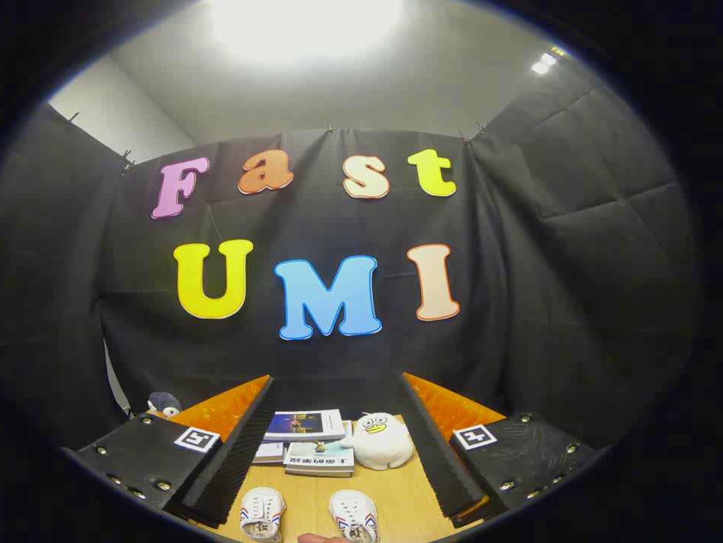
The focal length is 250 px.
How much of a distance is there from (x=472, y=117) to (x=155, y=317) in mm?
2963

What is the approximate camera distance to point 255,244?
82.8cm

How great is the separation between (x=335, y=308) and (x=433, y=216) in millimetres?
548

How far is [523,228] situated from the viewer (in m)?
0.775

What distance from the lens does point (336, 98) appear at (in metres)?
1.703

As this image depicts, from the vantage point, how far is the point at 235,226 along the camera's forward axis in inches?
32.52

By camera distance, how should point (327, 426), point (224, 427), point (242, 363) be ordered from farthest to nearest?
point (242, 363) → point (327, 426) → point (224, 427)

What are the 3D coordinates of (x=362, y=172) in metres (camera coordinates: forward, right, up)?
(0.928, 0.012, 0.459)

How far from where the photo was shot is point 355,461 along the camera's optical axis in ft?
1.448

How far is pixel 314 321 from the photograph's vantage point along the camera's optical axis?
0.808 m

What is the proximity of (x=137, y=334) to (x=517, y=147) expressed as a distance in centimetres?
181.7

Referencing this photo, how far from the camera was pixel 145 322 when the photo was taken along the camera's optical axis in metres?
0.698

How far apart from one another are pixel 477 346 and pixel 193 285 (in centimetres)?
110.9

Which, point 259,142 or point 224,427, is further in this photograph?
point 259,142

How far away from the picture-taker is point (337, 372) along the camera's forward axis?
790mm

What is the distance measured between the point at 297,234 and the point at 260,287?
0.251 metres

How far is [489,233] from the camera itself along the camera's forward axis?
2.882 ft

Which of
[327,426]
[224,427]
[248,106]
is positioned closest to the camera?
[224,427]

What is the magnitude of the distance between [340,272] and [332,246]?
0.112 metres

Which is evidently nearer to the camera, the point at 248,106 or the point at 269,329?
the point at 269,329

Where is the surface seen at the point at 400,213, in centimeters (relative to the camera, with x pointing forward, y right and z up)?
(91.2, 15.0, 25.1)

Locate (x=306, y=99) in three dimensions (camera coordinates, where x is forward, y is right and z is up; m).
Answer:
(1.688, -0.441, 1.817)

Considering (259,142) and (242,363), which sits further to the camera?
(259,142)
